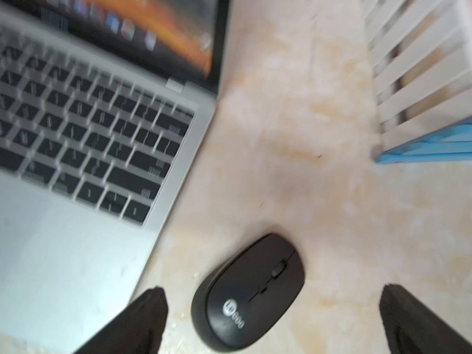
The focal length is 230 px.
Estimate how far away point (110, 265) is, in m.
0.177
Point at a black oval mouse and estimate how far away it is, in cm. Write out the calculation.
Position in the image: (249, 295)
Opposite edges: (220, 265), (276, 321)
Apparent size = sqrt((276 - 220)^2 + (321 - 265)^2) = 79 px
True size: about 6.0 cm
Distance = focal length * true size / apparent size = 230 * 6.0 / 79 = 17.5 cm
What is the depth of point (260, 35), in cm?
24.3
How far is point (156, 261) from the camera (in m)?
0.191
